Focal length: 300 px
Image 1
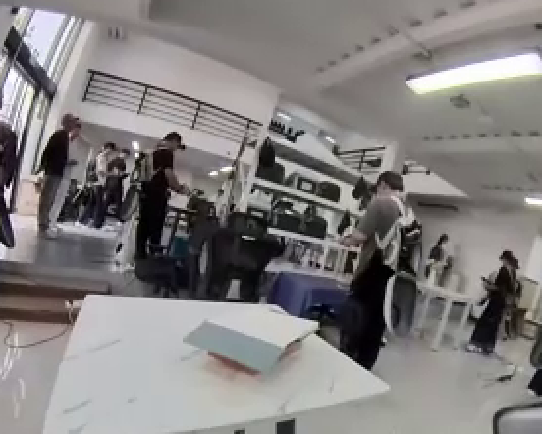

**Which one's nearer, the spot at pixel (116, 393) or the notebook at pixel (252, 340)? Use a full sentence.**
Of the spot at pixel (116, 393) and the notebook at pixel (252, 340), nearest the camera position is the spot at pixel (116, 393).

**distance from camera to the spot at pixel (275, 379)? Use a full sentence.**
The camera sees the spot at pixel (275, 379) at a depth of 0.60 m.

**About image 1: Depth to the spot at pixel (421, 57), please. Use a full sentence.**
From the lens, the spot at pixel (421, 57) is about 2.46 m away.

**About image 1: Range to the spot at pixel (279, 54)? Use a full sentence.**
The depth of the spot at pixel (279, 54) is 3.35 m.

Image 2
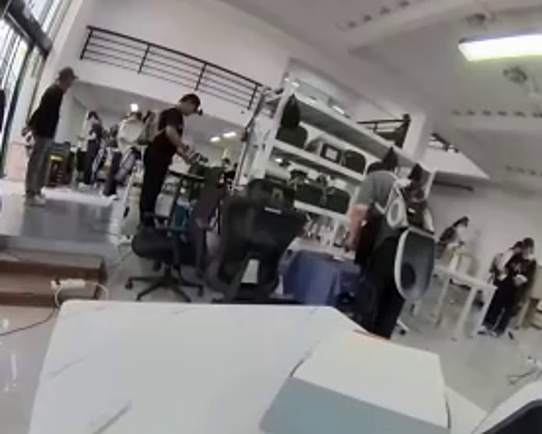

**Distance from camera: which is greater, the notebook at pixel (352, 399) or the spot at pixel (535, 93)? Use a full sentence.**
Checking the notebook at pixel (352, 399) against the spot at pixel (535, 93), the farther from the camera turns out to be the spot at pixel (535, 93).

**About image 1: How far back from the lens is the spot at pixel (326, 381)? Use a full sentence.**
The spot at pixel (326, 381) lies at roughly 0.61 m from the camera.

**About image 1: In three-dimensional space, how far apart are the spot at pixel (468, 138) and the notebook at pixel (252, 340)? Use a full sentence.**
The distance of the spot at pixel (468, 138) from the notebook at pixel (252, 340) is about 4.14 m.

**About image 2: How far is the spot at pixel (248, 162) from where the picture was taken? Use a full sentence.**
The spot at pixel (248, 162) is at a depth of 2.93 m.

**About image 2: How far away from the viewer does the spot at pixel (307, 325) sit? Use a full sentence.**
The distance between the lens and the spot at pixel (307, 325) is 0.71 m.

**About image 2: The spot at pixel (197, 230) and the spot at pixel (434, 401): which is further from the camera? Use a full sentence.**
Between the spot at pixel (197, 230) and the spot at pixel (434, 401), the one lying at greater depth is the spot at pixel (197, 230).

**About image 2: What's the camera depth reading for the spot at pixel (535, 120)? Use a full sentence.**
The estimated depth of the spot at pixel (535, 120) from the camera is 2.62 m.

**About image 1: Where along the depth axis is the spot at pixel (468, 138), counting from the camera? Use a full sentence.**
The spot at pixel (468, 138) is at a depth of 3.49 m.

